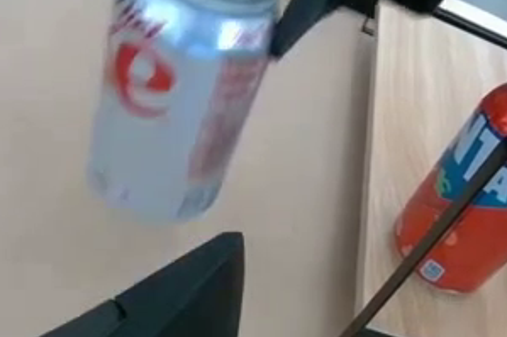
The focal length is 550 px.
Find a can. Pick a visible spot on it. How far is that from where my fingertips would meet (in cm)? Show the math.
Where the fingertips would meet: at (382, 257), depth: about 10.9 cm
Can: at (197, 0), depth: about 20.4 cm
Forward = object depth - fingertip depth = 20.4 - 10.9 = 9.5 cm
Right of the fingertips: about -5.9 cm
Down from the fingertips: about -7.9 cm
Straight-line distance = sqrt(forward^2 + right^2 + down^2) = sqrt(9.5^2 + (-5.9)^2 + (-7.9)^2) = 13.7 cm
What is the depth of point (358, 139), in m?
0.494
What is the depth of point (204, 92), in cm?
22.5
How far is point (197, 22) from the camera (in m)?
0.207
